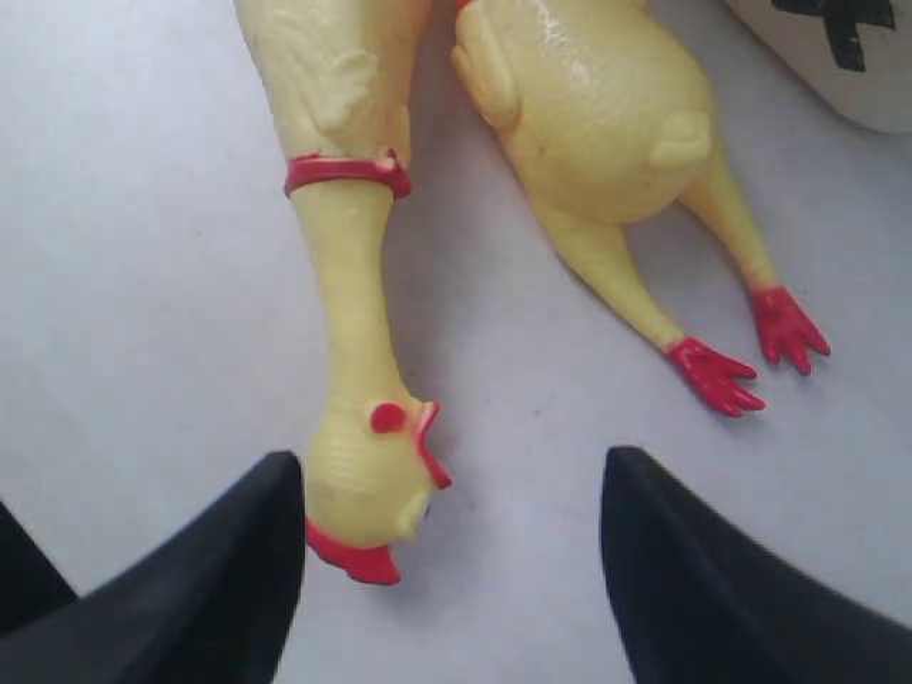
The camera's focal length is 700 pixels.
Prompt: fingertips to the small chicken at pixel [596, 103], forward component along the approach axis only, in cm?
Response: Approx. 17.9 cm

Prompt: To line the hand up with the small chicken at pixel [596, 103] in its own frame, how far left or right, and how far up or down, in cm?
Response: Right 5.7 cm, up 5.3 cm

